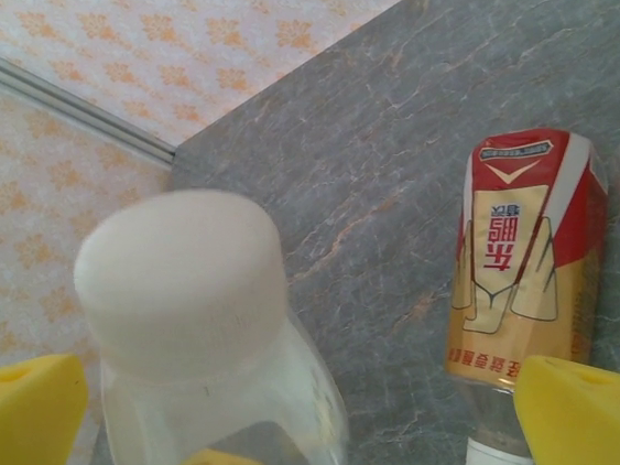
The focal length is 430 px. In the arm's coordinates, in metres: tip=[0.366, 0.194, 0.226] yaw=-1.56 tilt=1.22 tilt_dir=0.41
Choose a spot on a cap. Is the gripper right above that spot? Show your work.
Cap: at (489, 464)
Where the gripper would land: (610, 445)
Gap right in the image ≈ -0.042 m
Gap up in the image ≈ -0.009 m
Image right, in the arm's axes = (cos(yaw), sin(yaw)) = (cos(-1.56), sin(-1.56)) = (0.011, -1.000)
Image up, in the arm's axes = (-sin(yaw), cos(yaw)) = (1.000, 0.011)
Move = gap right × image right + gap up × image up = -0.042 × (0.011, -1.000) + (-0.009) × (1.000, 0.011) = (-0.009, 0.042) m
New position = tip + move = (0.366, 0.194) + (-0.009, 0.042) = (0.357, 0.236) m
Length of the move = √((-0.009)² + 0.042²) = 0.043 m
Lined up (within 0.02 m)? 0.043 ≥ 0.02, so no
